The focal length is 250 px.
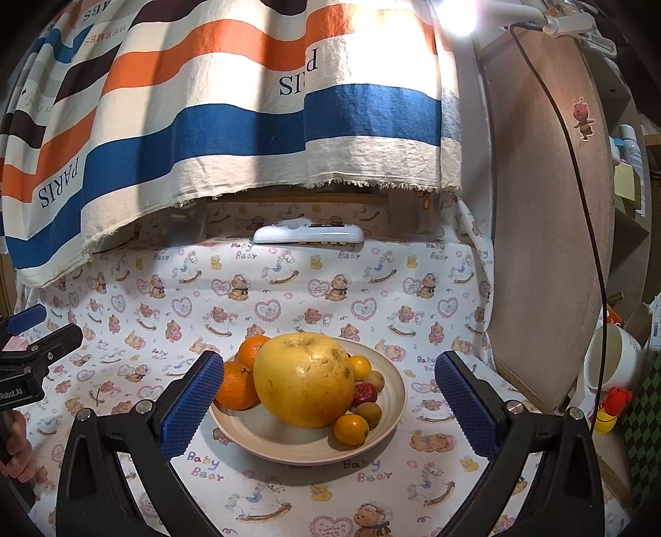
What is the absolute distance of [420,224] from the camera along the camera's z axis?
0.340 m

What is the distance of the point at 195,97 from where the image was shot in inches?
7.84

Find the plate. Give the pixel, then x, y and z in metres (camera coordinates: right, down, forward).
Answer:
[383,430], at (0.045, 0.128, 0.183)

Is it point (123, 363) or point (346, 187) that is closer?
point (123, 363)

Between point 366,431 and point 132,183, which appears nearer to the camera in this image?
point 366,431

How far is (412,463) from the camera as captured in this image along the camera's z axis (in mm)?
162

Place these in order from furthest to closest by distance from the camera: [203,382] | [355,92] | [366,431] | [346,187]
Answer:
[346,187] > [355,92] > [366,431] > [203,382]

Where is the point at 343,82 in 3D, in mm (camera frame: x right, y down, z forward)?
(14, -211, 213)

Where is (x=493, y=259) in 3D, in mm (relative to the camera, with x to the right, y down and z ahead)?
(244, -29, 323)

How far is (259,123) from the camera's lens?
0.291m

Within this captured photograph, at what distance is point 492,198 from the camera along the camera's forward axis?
32.0cm

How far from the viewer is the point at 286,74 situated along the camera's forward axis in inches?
11.24

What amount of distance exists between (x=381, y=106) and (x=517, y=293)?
11.29 inches

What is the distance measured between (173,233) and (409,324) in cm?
37.0

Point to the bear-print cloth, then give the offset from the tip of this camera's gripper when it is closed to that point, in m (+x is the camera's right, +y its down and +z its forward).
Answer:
[288, 289], offset (-0.056, -0.022, 0.203)

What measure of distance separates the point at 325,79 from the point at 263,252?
22.7 cm

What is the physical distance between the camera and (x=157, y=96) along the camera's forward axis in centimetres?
21.0

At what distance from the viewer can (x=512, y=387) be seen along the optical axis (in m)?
0.242

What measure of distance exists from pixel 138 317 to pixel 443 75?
552mm
